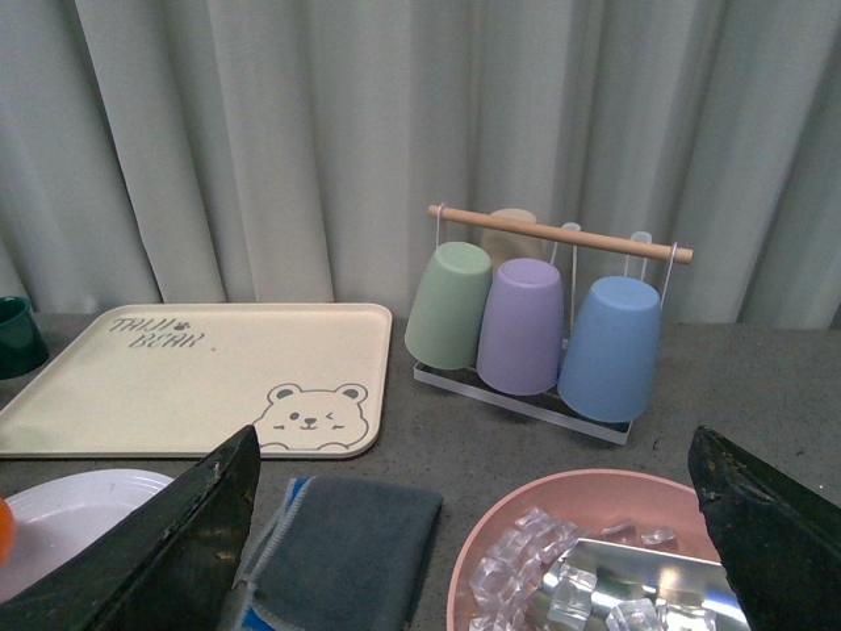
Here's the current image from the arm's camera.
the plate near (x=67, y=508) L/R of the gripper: left
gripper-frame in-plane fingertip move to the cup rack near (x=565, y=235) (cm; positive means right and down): 12.5, 10.5
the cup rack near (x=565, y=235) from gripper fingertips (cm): 41.9
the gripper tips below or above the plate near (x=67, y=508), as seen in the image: above
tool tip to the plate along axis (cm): 19.9
